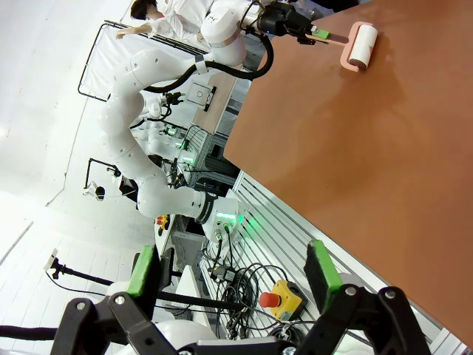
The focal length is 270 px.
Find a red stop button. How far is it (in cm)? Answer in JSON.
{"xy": [272, 299], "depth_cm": 58.8}
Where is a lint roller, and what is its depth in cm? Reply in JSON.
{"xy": [363, 46], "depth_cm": 48.8}
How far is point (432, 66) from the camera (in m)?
0.355
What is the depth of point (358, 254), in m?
0.424
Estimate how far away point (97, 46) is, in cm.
276.6
